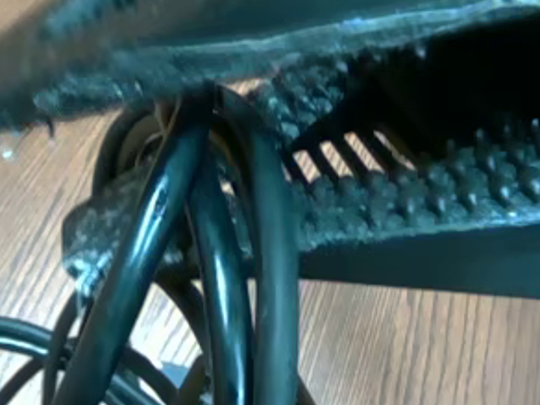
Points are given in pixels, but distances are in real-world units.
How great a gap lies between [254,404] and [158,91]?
0.116 ft

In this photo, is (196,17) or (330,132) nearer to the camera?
(196,17)

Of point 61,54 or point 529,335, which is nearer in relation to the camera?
point 61,54

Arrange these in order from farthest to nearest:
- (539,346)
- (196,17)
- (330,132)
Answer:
1. (539,346)
2. (330,132)
3. (196,17)

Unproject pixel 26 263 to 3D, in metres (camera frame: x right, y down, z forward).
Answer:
(-0.182, 0.046, 0.448)

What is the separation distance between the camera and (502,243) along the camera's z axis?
0.237 ft

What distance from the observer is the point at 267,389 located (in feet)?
0.220

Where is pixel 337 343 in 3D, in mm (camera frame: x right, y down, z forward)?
(48, 100, 435)

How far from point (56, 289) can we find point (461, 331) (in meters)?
0.297

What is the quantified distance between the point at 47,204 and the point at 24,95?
43.8cm

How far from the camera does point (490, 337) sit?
0.444m

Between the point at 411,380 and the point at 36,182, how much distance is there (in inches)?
12.76

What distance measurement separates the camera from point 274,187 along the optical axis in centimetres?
7.7

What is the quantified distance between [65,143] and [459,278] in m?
0.469

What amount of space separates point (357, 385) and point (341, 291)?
6.8 cm

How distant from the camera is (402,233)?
74 millimetres

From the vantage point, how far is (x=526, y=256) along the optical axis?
73mm

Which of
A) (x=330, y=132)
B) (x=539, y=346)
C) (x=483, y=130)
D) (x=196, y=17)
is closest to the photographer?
(x=196, y=17)

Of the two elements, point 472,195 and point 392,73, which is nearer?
point 472,195

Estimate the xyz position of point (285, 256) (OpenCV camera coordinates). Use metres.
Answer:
(0.002, 0.007, 0.074)

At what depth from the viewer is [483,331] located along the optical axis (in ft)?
1.461

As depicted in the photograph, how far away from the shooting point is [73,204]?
0.474 m

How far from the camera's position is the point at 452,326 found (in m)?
0.446
